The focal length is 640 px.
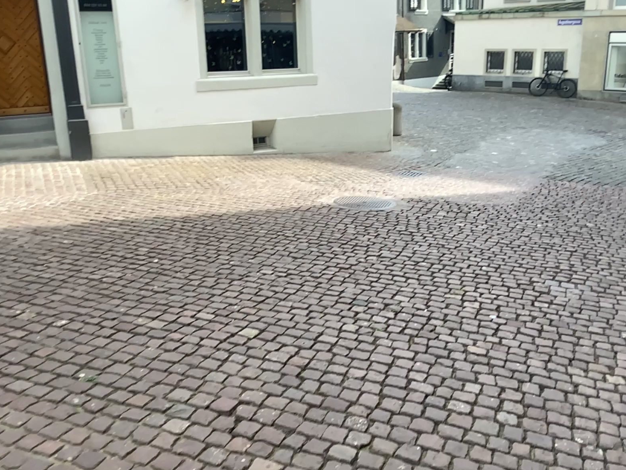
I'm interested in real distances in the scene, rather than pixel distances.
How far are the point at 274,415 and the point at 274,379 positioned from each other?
33 centimetres

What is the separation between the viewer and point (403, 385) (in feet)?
10.1

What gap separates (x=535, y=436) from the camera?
106 inches

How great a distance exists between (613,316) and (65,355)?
3.32m

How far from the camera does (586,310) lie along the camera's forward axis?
4188mm

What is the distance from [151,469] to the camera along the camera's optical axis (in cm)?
237

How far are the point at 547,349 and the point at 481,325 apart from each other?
0.43 meters

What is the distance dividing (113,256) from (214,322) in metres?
1.62

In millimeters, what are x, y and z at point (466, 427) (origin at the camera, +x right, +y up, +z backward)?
(661, -826, -2725)

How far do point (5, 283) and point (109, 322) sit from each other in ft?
3.60

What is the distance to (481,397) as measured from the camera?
9.77 ft

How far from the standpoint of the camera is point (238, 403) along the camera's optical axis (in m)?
2.86

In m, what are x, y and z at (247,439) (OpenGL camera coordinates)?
(-0.26, -0.83, -2.59)

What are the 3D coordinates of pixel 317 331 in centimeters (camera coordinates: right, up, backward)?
(2, -56, -368)

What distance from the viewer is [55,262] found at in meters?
4.81

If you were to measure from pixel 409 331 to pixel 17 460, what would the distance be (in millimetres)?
2146

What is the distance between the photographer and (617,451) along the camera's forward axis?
2.60 m

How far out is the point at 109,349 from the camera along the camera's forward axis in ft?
11.0
